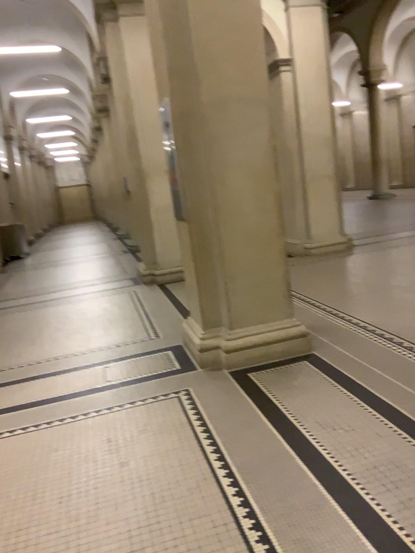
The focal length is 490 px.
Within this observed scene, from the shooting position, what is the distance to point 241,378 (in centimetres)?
362

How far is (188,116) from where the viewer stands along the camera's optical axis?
143 inches

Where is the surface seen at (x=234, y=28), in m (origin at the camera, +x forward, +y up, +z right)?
(3.48, 1.77, 0.19)

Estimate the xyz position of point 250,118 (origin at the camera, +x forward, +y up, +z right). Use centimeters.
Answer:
(363, 117, 32)

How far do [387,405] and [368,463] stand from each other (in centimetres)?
61

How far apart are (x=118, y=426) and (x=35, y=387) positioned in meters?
1.19

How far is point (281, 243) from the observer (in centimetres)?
386

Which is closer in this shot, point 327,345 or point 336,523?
point 336,523

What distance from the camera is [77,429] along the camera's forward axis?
313cm

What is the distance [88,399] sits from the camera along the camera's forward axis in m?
3.58

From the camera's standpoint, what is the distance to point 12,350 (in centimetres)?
500

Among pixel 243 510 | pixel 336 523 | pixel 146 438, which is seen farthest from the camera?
pixel 146 438

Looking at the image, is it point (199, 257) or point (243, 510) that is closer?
point (243, 510)

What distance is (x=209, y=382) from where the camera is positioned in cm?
361

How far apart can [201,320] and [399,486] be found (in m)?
2.16

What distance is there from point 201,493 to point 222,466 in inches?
9.3

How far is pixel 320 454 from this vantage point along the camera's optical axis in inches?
97.4

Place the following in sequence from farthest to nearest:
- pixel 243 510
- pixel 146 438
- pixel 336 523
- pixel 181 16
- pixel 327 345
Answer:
pixel 327 345
pixel 181 16
pixel 146 438
pixel 243 510
pixel 336 523

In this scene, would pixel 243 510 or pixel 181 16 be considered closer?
pixel 243 510

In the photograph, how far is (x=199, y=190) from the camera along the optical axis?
3730mm

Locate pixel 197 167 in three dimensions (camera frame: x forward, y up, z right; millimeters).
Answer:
(3672, 818, -75)

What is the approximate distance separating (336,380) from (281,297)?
0.83 m

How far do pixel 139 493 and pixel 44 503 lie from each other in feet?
1.55
